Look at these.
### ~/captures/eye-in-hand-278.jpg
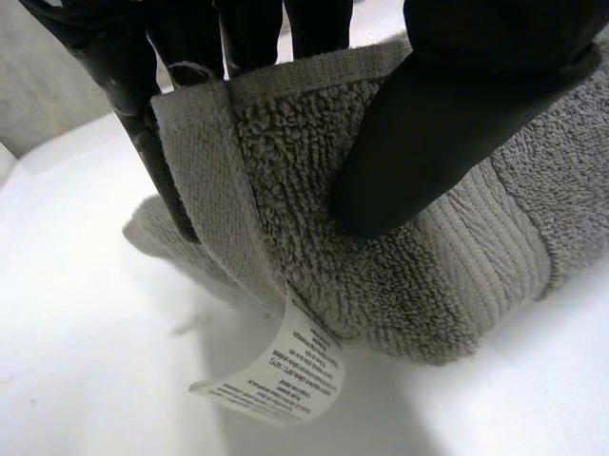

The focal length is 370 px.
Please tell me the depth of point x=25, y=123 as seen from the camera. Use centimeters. 62.7
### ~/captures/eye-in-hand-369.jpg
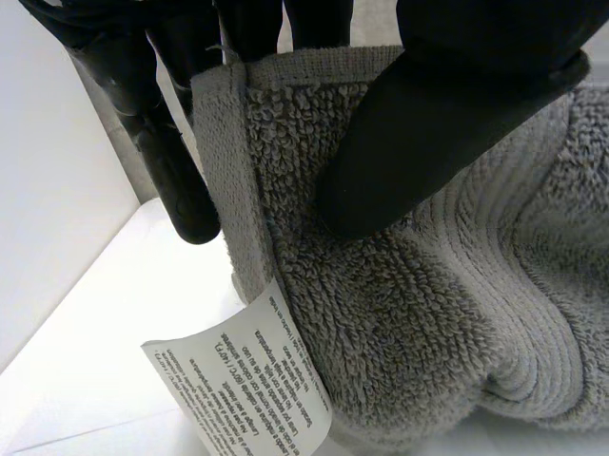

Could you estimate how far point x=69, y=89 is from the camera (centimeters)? 56.8
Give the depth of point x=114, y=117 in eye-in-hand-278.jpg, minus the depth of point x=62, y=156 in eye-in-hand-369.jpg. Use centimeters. 13.7
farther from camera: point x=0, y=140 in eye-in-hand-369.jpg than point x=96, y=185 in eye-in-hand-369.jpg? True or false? False
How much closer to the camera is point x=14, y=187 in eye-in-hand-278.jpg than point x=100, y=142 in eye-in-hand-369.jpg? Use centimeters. 9.7
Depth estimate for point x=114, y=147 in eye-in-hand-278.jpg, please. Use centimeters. 54.9
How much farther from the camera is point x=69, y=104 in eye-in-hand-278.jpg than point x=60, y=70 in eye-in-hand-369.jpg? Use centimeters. 8.3
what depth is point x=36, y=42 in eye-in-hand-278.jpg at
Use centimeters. 57.5
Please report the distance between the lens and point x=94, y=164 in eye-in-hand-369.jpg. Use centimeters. 58.2
